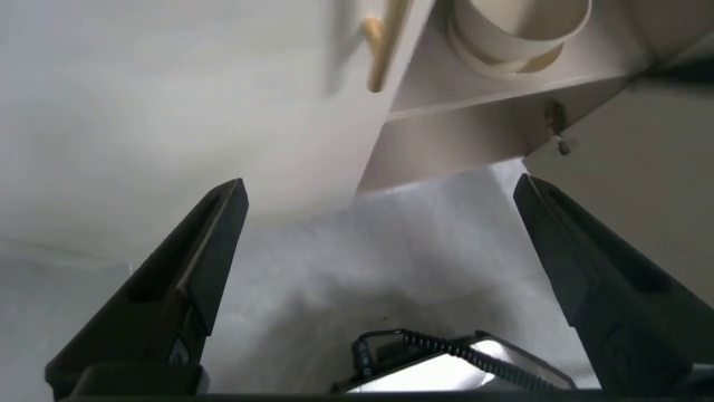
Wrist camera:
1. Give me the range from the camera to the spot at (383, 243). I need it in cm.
75.4
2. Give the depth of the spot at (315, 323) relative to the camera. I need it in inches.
27.7
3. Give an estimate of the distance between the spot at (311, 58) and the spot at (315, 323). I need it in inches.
22.8
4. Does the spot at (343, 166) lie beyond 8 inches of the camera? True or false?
true
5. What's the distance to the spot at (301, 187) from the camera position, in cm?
48.5
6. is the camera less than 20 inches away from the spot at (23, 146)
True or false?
true
